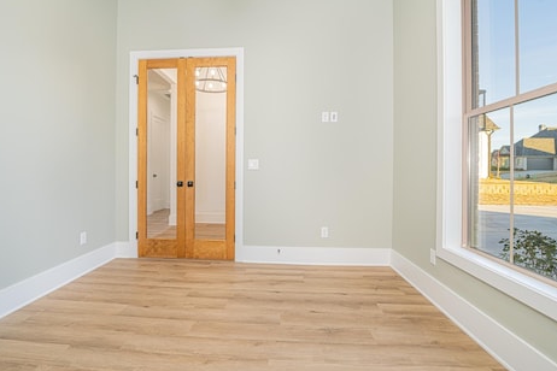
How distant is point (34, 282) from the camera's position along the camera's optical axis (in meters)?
2.19

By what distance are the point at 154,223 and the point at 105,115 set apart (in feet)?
4.55

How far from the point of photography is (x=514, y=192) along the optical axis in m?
1.73

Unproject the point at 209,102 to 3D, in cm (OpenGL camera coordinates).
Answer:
(-84, 100, -317)

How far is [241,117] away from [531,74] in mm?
2452

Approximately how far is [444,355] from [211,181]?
258cm

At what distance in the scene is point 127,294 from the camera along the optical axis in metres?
2.35

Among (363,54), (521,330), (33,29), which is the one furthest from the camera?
(363,54)

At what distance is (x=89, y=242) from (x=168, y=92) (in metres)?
1.91

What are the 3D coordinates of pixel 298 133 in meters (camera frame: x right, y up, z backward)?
(0.21, 0.63, -3.16)

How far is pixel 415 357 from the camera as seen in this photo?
1668 millimetres

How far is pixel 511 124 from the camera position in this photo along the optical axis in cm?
171

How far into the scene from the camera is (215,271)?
2.92 m

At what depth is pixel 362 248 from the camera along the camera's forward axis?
127 inches

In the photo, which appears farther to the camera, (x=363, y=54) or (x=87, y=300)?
(x=363, y=54)

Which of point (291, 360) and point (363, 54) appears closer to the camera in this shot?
point (291, 360)

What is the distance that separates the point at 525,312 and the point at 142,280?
284cm

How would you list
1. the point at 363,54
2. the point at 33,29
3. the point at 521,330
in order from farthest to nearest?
the point at 363,54 > the point at 33,29 > the point at 521,330

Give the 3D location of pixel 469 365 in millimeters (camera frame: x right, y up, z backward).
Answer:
(1030, -969, -1614)

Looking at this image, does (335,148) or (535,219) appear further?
(335,148)

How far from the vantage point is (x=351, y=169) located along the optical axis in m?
3.18

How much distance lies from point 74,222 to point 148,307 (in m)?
1.26

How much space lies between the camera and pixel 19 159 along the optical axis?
2010 mm
